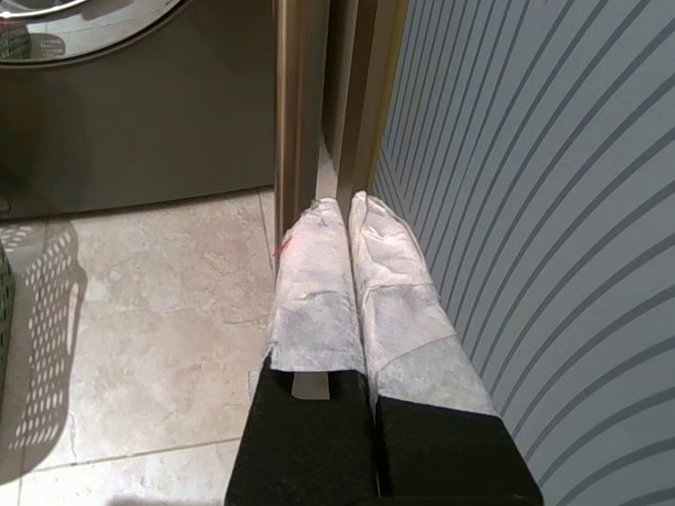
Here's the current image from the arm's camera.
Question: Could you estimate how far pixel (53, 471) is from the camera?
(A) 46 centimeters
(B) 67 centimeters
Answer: (B)

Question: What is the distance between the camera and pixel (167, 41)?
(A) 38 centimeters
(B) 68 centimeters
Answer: (B)

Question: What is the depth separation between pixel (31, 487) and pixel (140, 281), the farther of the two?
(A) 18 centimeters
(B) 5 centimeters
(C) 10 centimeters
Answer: (A)

